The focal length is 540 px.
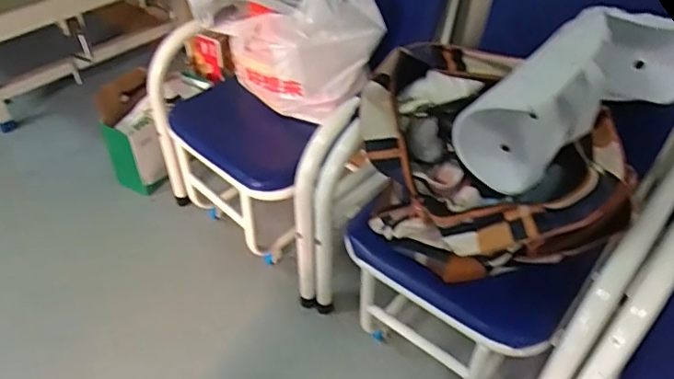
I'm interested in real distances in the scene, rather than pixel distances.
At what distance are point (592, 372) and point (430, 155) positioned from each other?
43.0cm

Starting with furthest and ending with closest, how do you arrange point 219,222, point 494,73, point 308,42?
point 219,222 > point 308,42 > point 494,73

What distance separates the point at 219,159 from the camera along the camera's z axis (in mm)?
1273

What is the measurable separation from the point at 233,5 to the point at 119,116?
58.3cm

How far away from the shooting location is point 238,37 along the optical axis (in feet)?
3.706

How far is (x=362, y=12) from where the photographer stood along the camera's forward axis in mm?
1185

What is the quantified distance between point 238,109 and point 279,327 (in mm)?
542

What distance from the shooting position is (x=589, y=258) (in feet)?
3.365

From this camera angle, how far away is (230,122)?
1.310 m

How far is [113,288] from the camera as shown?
5.631 feet

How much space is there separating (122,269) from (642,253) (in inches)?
56.81

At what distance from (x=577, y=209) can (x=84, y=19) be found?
1241mm

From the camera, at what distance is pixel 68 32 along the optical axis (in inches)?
52.90

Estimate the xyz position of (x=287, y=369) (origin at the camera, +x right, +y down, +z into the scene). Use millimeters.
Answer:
(-113, 413, 1245)

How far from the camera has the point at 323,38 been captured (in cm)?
114.3

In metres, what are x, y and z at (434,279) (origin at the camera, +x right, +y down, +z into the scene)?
(0.181, 0.167, 1.011)

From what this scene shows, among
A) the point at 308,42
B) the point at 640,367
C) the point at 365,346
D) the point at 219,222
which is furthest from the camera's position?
the point at 219,222

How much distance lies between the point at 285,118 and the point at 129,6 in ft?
1.898

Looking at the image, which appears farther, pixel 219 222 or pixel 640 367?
pixel 219 222

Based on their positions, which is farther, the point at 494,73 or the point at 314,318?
the point at 314,318

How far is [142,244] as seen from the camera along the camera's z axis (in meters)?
1.669

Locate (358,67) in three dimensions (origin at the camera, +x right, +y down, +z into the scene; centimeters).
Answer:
(4.9, -27.9, 124.0)

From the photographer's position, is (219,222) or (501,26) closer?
(501,26)
